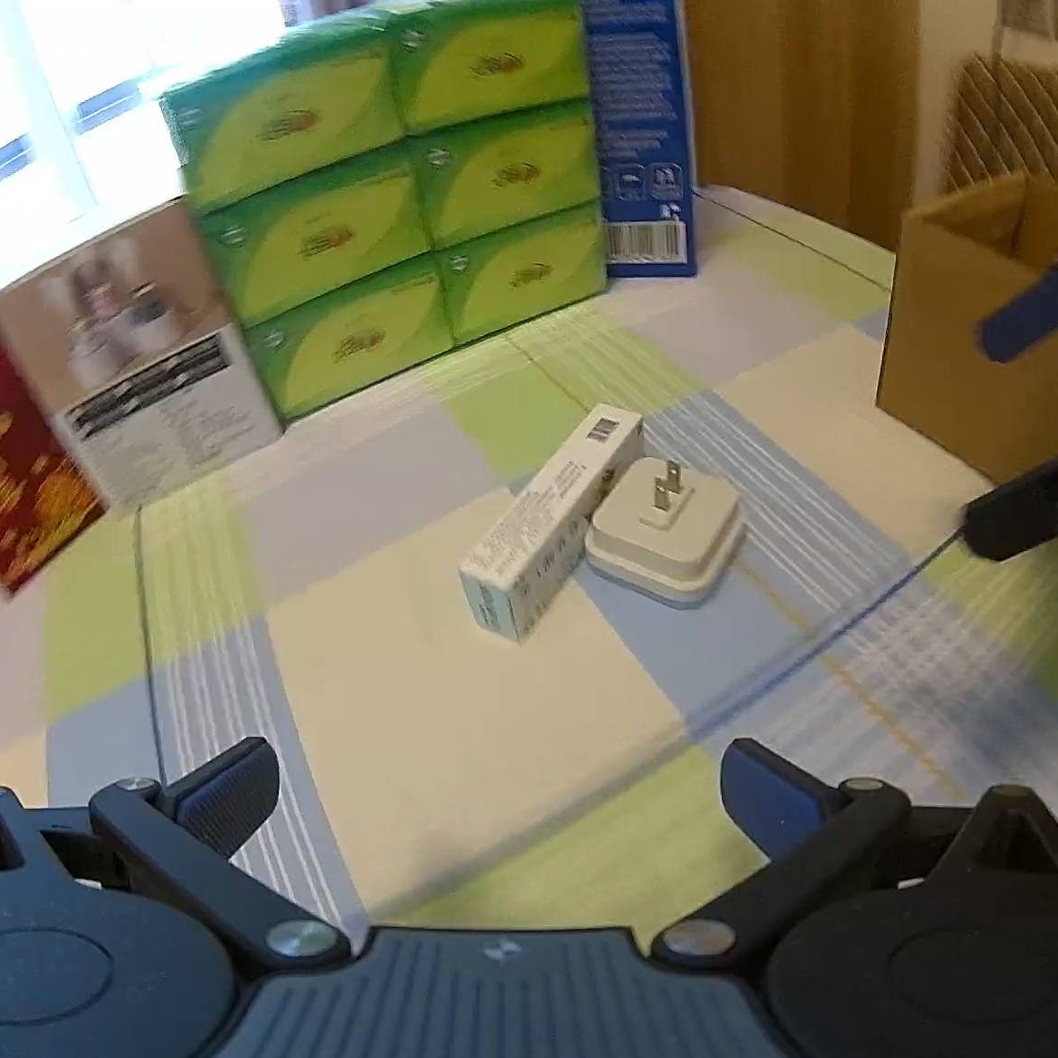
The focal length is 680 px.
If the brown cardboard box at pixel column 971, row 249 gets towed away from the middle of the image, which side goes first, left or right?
Right.

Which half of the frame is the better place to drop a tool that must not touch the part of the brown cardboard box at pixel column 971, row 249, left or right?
Left.

